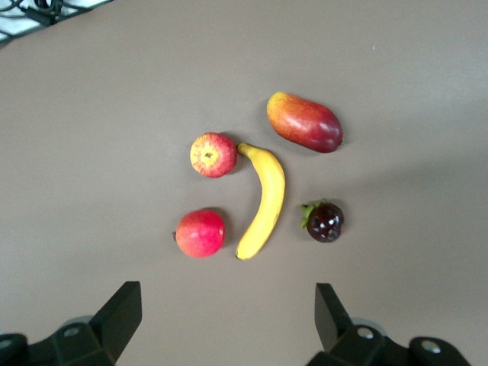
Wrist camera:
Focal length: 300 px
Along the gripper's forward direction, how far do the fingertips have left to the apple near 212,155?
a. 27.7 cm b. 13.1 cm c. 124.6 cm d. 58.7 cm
a
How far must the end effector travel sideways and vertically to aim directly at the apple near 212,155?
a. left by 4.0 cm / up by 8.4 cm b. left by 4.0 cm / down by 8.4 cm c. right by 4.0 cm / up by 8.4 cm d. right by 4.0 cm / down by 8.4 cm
a
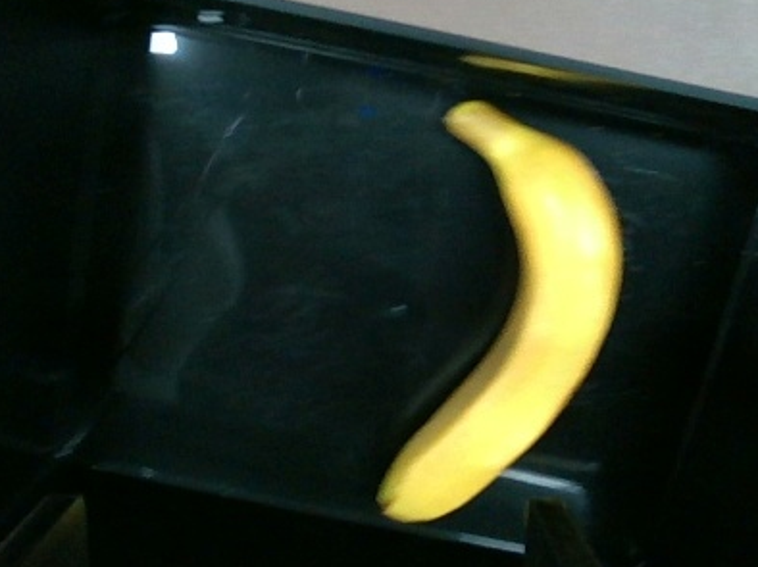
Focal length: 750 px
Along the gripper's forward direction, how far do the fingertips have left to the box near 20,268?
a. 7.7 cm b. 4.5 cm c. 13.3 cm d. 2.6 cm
c
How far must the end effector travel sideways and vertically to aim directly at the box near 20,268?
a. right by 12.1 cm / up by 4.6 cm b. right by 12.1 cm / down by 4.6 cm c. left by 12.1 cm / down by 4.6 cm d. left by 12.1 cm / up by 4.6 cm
d
